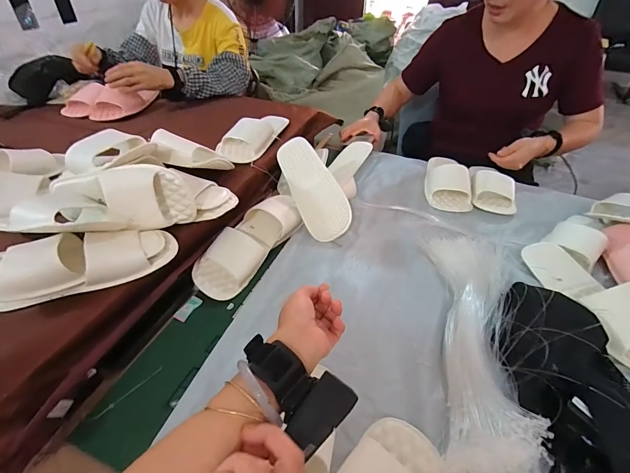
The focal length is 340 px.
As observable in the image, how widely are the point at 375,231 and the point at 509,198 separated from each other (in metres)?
0.354

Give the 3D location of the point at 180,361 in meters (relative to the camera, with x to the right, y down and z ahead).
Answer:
(-0.193, 0.180, 0.492)

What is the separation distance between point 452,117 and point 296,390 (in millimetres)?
1048

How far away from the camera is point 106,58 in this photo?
3.512 feet

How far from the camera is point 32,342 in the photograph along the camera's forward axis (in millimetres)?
403

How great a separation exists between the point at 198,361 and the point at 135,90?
0.759 metres

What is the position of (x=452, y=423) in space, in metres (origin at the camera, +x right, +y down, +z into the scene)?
(0.171, 0.231, 0.423)

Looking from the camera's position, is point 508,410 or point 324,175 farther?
point 324,175

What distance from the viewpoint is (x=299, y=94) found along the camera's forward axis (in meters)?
1.474

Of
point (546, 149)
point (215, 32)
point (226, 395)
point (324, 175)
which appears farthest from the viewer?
point (215, 32)

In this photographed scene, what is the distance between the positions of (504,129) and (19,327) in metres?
1.184

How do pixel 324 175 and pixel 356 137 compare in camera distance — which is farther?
pixel 356 137

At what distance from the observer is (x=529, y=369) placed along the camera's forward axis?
445mm

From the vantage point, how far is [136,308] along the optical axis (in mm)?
477

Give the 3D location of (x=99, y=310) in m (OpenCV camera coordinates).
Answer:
(-0.281, 0.097, 0.446)

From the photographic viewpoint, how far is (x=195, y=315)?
55.1cm

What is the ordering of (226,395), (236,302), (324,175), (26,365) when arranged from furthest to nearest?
1. (324,175)
2. (236,302)
3. (26,365)
4. (226,395)

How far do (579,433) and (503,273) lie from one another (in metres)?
0.294

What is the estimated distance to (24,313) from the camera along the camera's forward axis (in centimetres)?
42.5

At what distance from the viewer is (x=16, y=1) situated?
1740 millimetres

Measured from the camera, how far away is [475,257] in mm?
654

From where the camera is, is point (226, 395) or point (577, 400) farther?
point (577, 400)

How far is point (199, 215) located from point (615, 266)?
750 millimetres
